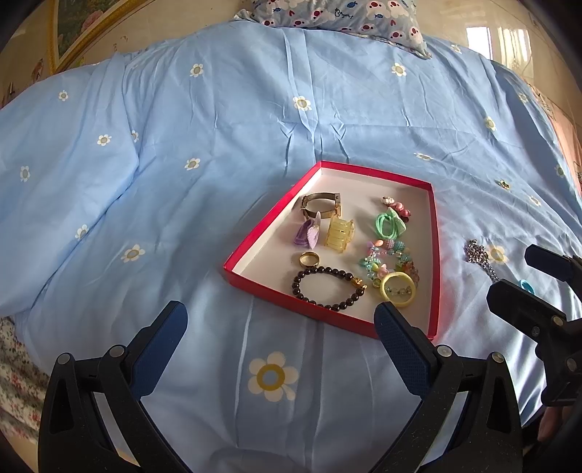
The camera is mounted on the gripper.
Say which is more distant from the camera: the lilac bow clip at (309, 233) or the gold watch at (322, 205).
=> gold watch
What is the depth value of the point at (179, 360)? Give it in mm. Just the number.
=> 191
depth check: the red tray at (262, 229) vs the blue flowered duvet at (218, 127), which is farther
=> blue flowered duvet
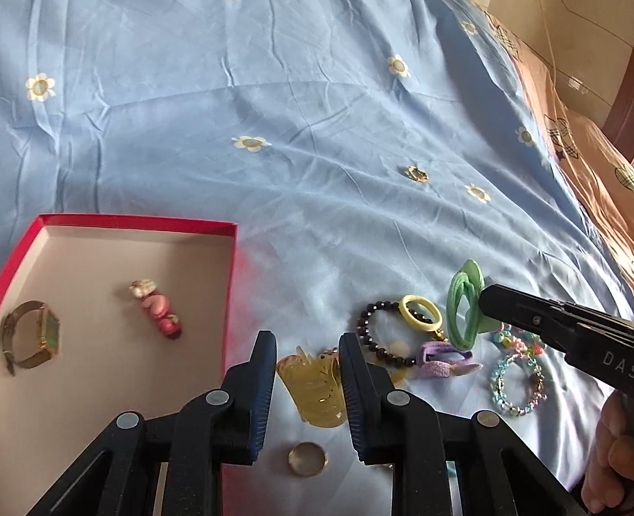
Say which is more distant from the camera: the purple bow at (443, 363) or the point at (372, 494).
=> purple bow at (443, 363)
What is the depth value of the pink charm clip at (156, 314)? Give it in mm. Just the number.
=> 188
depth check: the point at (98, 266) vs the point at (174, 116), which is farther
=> point at (174, 116)
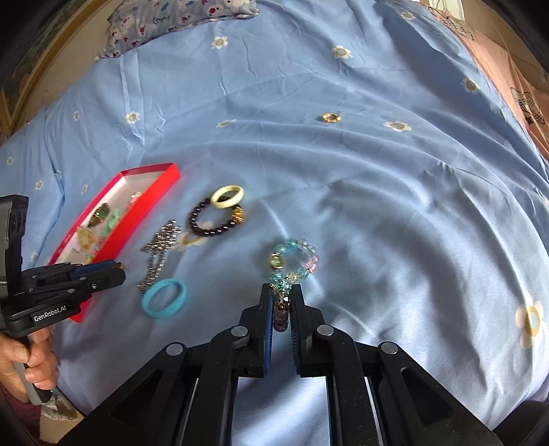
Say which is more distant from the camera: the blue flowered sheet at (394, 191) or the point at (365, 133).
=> point at (365, 133)
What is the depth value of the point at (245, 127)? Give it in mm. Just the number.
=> 342
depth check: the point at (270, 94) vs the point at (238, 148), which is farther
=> point at (270, 94)
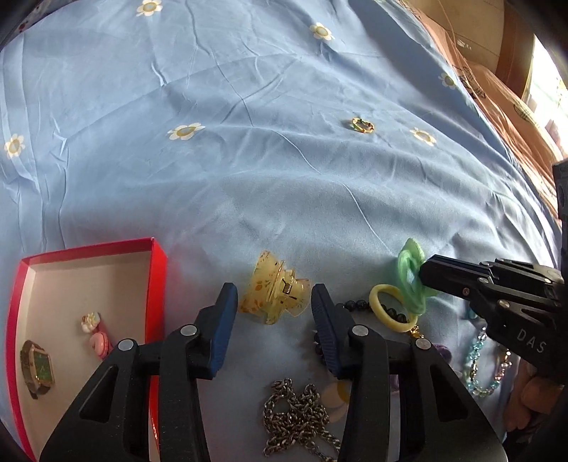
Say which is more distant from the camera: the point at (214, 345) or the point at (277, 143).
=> point at (277, 143)
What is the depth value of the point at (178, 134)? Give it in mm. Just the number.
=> 234
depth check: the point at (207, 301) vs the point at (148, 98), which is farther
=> point at (148, 98)
